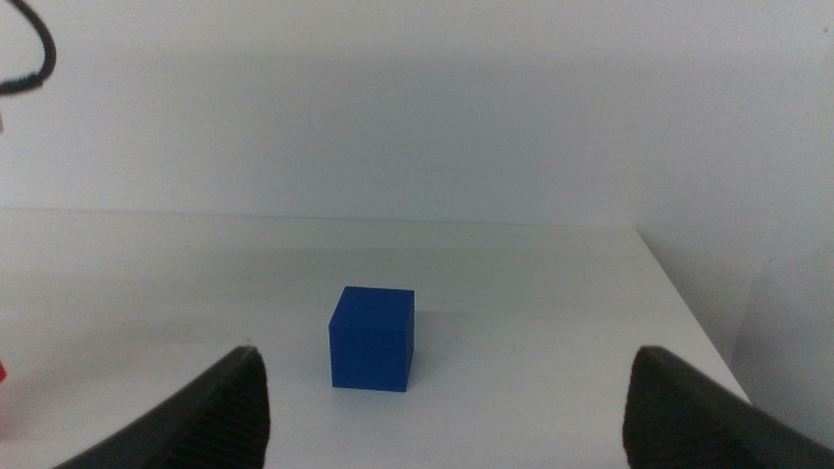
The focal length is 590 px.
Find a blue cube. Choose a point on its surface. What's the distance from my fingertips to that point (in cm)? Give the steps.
Where the fingertips would meet: pixel (444, 396), depth: about 11.9 cm
Blue cube: pixel (372, 323), depth: about 37.7 cm
Ahead = object depth - fingertip depth = 37.7 - 11.9 = 25.8 cm
Right of the fingertips: about -3.1 cm
Down from the fingertips: about 2.3 cm
Straight-line distance = sqrt(ahead^2 + right^2 + down^2) = sqrt(25.8^2 + (-3.1)^2 + 2.3^2) = 26.1 cm
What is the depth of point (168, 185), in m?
0.66
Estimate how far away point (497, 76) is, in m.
0.59
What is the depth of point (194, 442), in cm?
8.6
